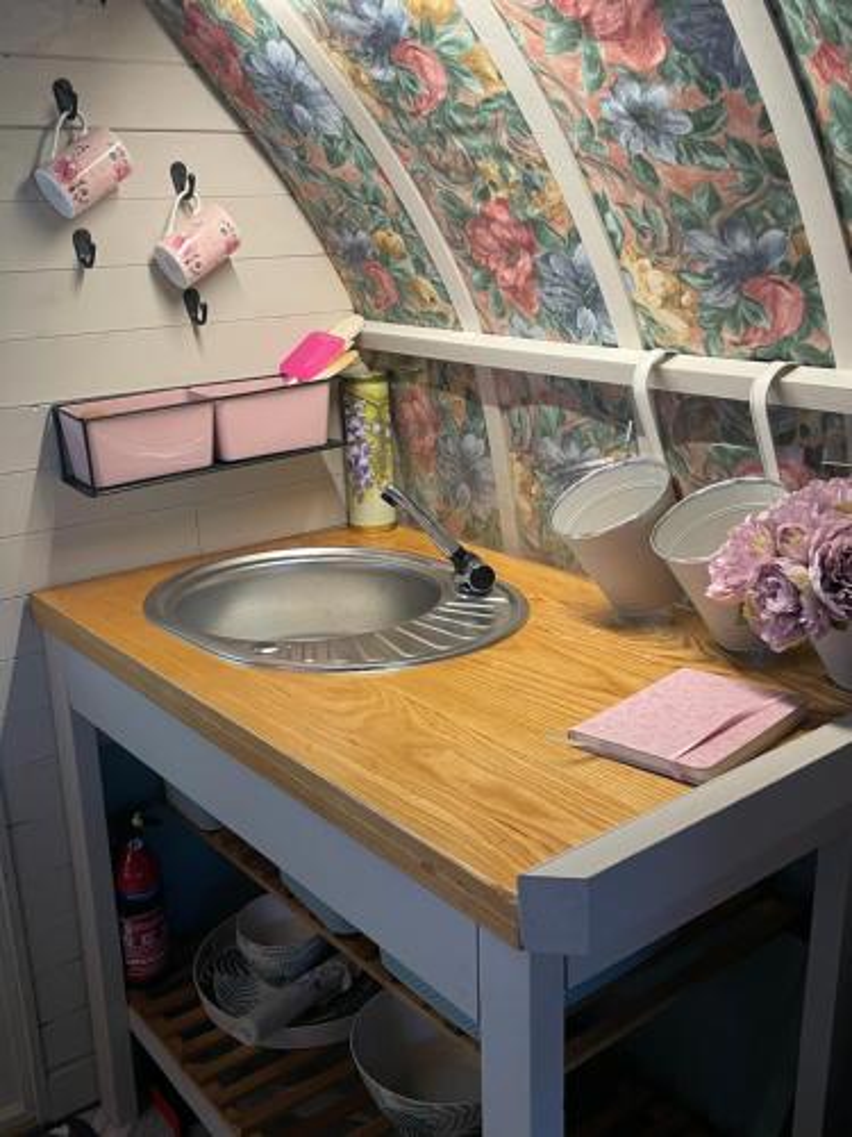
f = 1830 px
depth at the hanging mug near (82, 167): 2.5m
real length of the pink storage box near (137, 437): 0.2m
